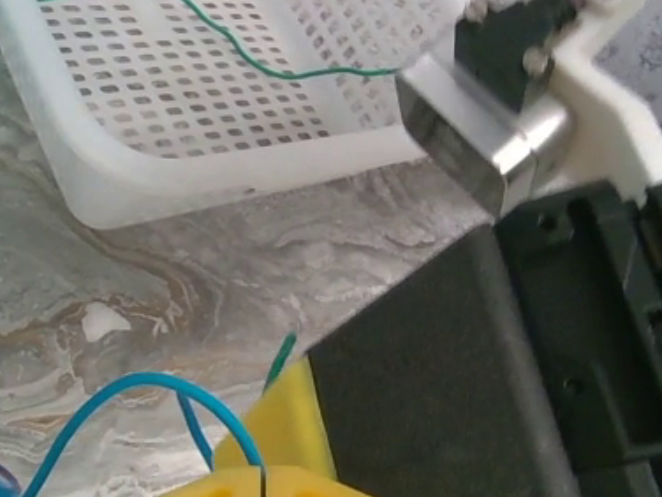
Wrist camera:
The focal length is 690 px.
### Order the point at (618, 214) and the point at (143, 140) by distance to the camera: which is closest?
The point at (618, 214)

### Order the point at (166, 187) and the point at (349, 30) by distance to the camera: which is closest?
The point at (166, 187)

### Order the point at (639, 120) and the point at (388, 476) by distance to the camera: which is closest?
The point at (388, 476)

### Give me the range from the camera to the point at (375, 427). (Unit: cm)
10.7 centimetres

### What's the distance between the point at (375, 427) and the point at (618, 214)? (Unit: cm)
5.1 centimetres

